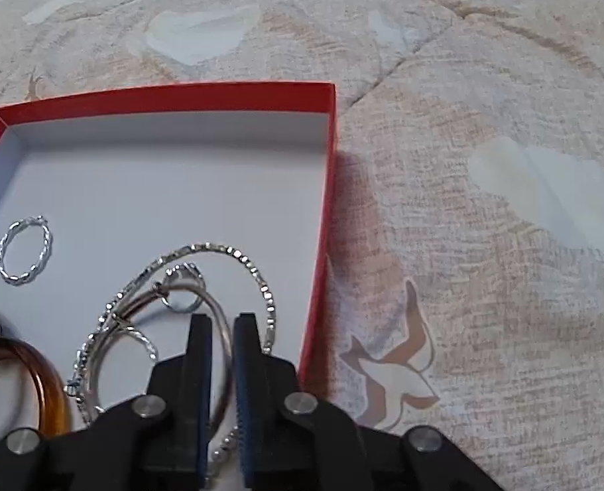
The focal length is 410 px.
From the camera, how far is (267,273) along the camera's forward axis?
0.537 ft

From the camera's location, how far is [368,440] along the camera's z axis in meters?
0.078

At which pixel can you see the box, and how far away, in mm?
[158, 97], 175 mm

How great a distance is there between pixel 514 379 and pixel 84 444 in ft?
0.428

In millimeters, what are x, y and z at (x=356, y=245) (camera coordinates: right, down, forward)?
(22, 0, 161)

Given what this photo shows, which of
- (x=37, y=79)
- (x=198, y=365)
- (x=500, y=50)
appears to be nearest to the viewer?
(x=198, y=365)

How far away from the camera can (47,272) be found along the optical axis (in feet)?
0.559

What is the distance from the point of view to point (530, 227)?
150 millimetres

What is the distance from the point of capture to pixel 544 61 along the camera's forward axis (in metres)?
0.209

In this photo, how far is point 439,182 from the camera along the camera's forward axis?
16.9 cm

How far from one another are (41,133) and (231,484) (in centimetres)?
21.5

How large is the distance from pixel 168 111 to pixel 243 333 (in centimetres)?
12.2

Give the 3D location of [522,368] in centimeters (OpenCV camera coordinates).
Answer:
(8.0, 4.3, 12.5)

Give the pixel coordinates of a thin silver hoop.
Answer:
[216,310]

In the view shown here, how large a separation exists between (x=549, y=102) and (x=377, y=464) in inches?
8.26

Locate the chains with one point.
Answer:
(225, 252)

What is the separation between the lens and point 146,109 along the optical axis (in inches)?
7.12

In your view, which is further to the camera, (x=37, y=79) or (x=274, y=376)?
(x=37, y=79)

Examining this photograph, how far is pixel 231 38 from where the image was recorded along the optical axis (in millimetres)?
245

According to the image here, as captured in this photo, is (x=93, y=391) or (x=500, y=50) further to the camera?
(x=500, y=50)
